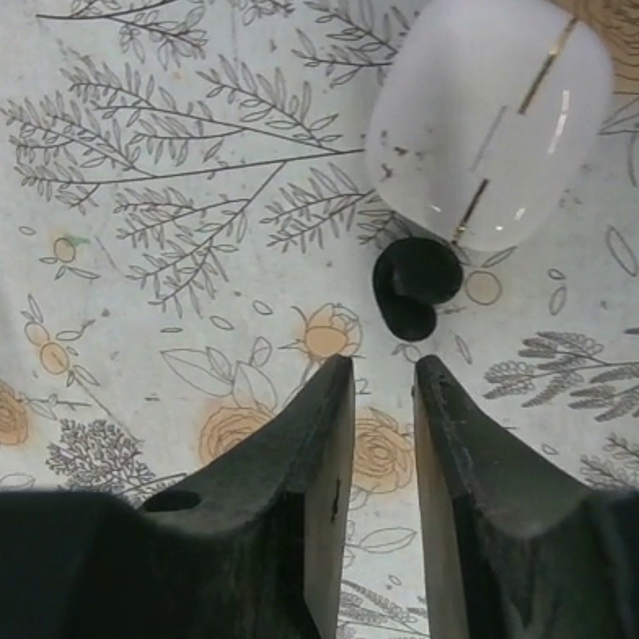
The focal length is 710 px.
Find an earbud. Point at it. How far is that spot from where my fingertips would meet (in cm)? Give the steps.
Where the fingertips would meet: pixel (382, 372), depth ≈ 14.9 cm
Earbud: pixel (416, 277), depth ≈ 17.5 cm
Forward = object depth - fingertip depth = 17.5 - 14.9 = 2.6 cm
Right of the fingertips ≈ 0.8 cm
Down from the fingertips ≈ -2.0 cm
Straight-line distance = √(forward² + right² + down²) = √(2.6² + 0.8² + (-2.0)²) = 3.4 cm
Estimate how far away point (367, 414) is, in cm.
20.5
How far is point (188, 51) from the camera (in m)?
0.18
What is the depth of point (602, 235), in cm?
16.5
